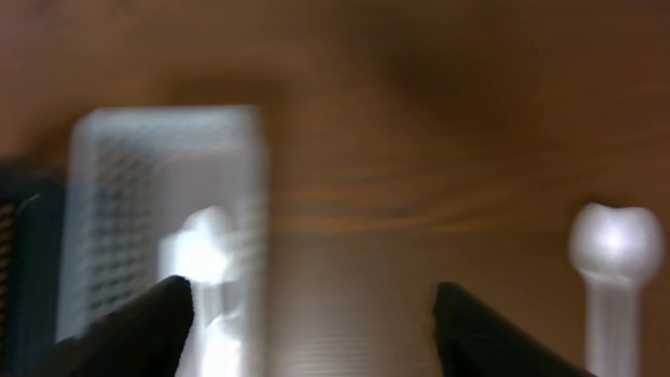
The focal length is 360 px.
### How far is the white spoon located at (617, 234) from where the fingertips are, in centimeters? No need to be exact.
That's about 33 centimeters.

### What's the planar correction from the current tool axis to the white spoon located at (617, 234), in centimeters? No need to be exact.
It's 26 centimeters to the right and 10 centimeters down in the gripper's frame.

